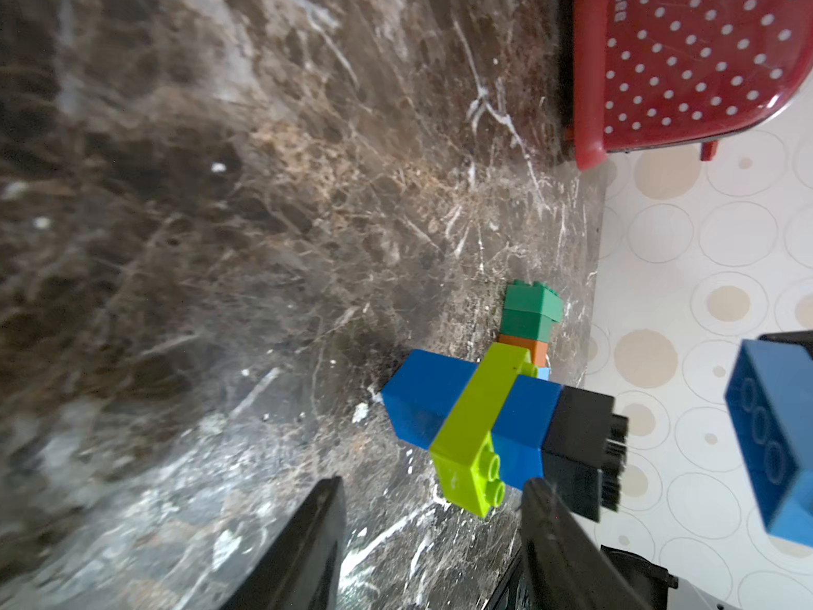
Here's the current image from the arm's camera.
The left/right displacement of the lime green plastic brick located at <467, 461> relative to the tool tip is 0.014 metres right.
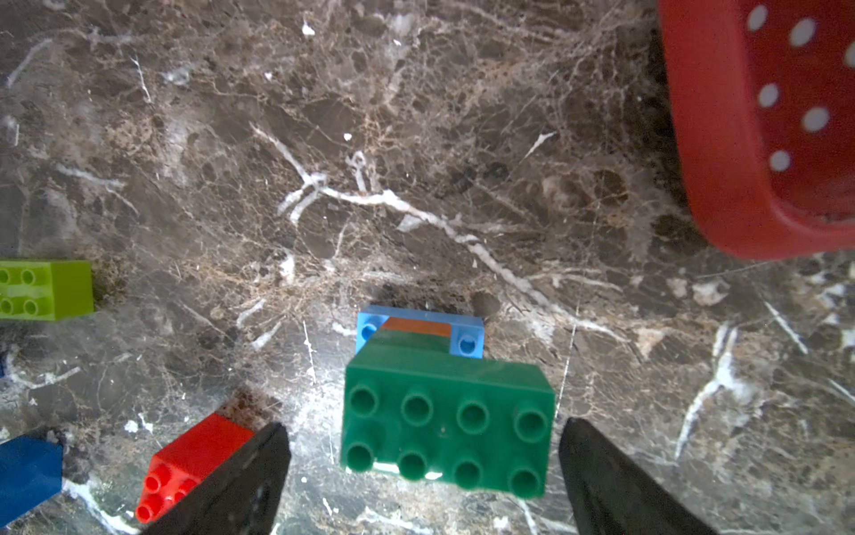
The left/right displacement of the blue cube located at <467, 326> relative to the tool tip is 0.020 metres right.
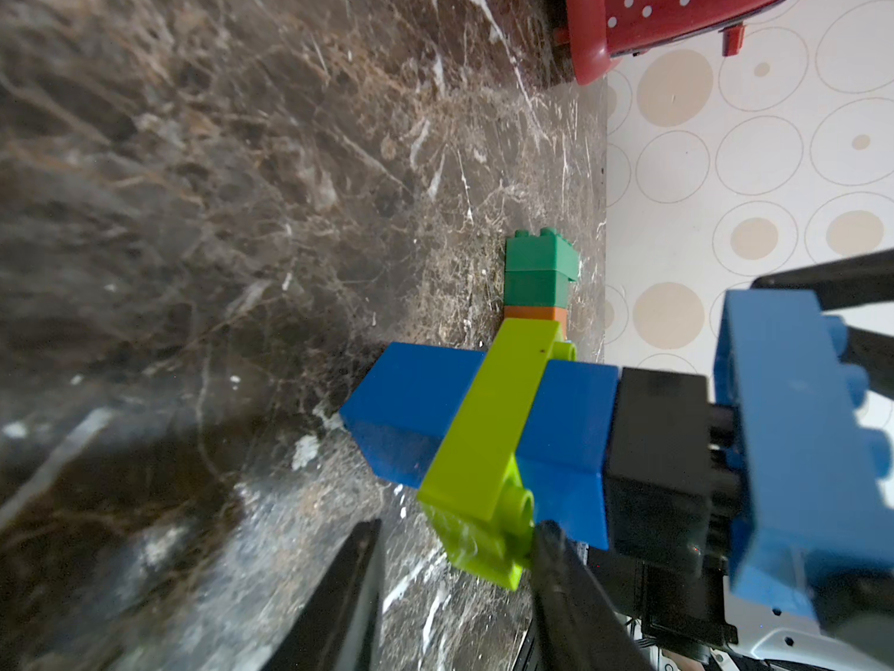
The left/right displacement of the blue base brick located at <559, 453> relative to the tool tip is 0.024 metres right.
